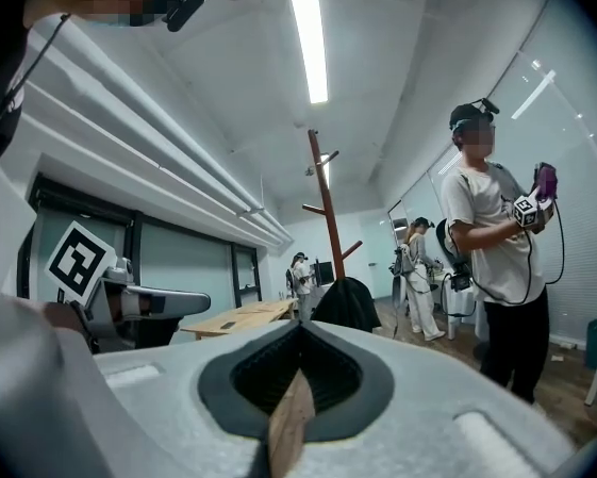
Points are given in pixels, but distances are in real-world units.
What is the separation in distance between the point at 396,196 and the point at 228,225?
3.865 meters

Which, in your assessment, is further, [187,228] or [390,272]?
[390,272]

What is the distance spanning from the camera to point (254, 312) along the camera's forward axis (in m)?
1.676

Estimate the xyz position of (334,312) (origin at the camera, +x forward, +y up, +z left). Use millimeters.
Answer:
(440, -215, -106)

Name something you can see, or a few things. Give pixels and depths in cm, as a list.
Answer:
- garment [345,305]: 43.3 cm

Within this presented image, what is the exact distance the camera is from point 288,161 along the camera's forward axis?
3326 millimetres

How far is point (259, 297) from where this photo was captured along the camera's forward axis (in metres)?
3.567

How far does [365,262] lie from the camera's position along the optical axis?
4.287 meters

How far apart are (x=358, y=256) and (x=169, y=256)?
4.238 meters

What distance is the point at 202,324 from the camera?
1.298 meters

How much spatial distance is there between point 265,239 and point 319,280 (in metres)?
1.530

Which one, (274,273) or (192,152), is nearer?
(192,152)

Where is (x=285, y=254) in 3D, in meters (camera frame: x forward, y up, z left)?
(4.719, -0.472, 0.378)

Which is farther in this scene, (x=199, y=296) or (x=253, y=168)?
(x=253, y=168)

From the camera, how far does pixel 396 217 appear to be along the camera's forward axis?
4.072m

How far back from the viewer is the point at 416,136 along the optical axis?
2281 millimetres

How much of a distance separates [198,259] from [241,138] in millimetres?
2078

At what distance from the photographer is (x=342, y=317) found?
1.402 ft
